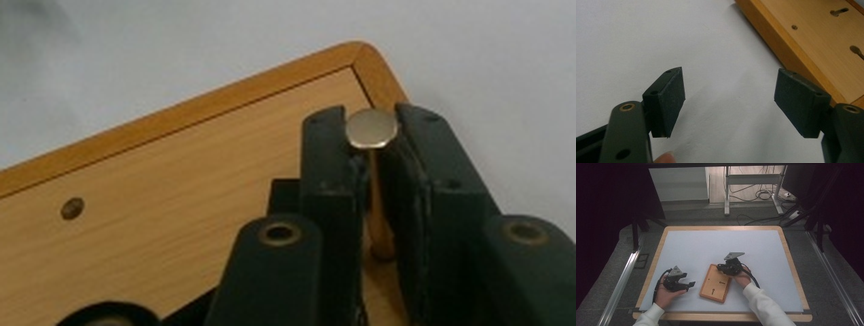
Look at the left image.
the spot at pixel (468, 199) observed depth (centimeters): 7.2
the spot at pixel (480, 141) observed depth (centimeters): 15.0
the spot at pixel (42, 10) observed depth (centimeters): 22.3
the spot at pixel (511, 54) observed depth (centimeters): 16.5
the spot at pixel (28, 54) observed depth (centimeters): 21.0
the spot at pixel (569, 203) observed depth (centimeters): 13.5
